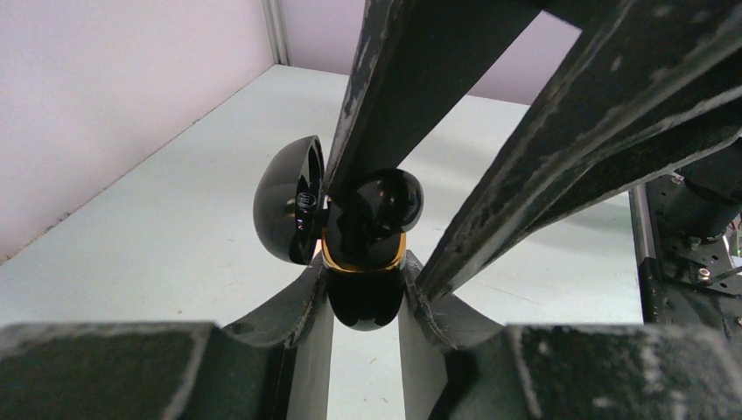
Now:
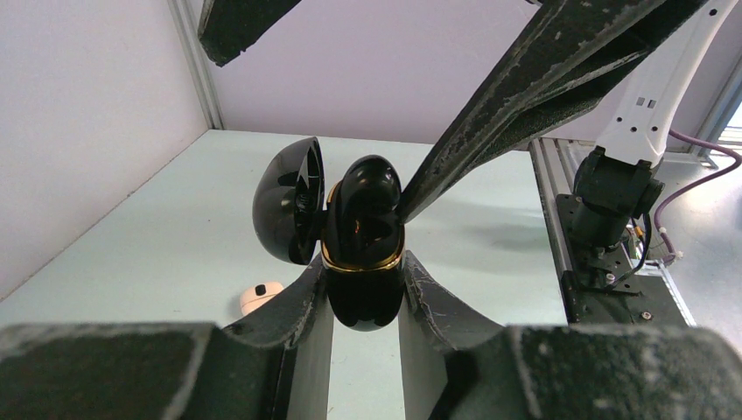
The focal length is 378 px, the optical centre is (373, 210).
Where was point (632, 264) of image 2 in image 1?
[733, 262]
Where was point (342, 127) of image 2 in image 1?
hidden
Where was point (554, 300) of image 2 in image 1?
[629, 288]
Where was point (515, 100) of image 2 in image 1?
moved
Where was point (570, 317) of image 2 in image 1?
[647, 309]
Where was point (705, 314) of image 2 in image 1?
out of view
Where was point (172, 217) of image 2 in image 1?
[233, 149]
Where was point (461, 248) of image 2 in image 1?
hidden
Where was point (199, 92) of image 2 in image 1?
[267, 24]
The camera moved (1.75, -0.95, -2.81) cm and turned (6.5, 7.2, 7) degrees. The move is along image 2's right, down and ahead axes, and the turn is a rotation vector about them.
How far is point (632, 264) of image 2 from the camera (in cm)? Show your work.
In image 1: (733, 262)
Lens distortion: small
Without the rotation = (733, 262) rotated by (-6.5, -7.2, -7) degrees = (662, 261)
Parallax in x = 662 - 632 = 30 px
Pixels from centre = 662 - 373 = 289 px
Depth = (focal length * move right - pixels from centre * move ahead) / parallax = (378 * 1.75 - 289 * (-2.81)) / 30 = (661.5 - (-812.09)) / 30 = 1473.59 / 30 = 49.1 cm
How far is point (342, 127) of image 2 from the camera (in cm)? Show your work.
In image 1: hidden, so can't triangulate
Depth by eye ≈ 85.3 cm
